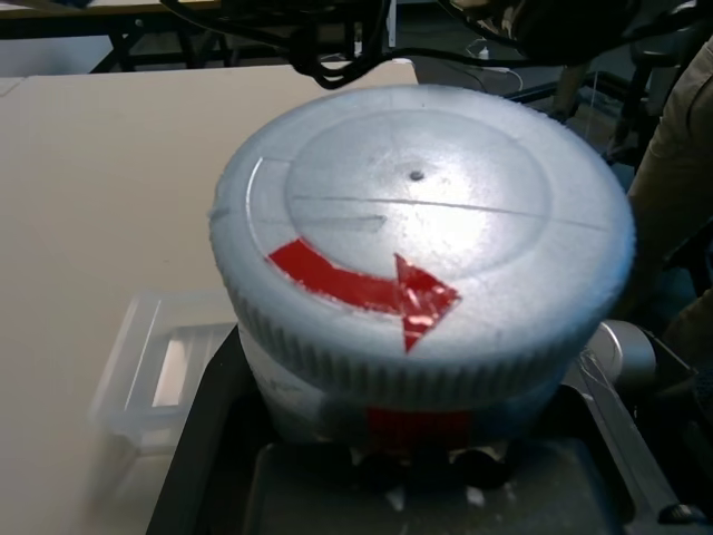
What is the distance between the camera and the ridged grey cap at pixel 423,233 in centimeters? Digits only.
6.3
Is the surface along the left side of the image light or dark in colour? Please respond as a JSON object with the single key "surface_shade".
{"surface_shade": "light"}
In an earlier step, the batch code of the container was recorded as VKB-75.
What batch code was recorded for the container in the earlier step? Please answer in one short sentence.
The recorded batch code was VKB-75.
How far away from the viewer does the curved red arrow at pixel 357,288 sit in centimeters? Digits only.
5.8
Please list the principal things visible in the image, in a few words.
Lidded container, red arrow, clear plastic box, table, black cables
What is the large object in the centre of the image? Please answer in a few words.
A round container with a grey lid
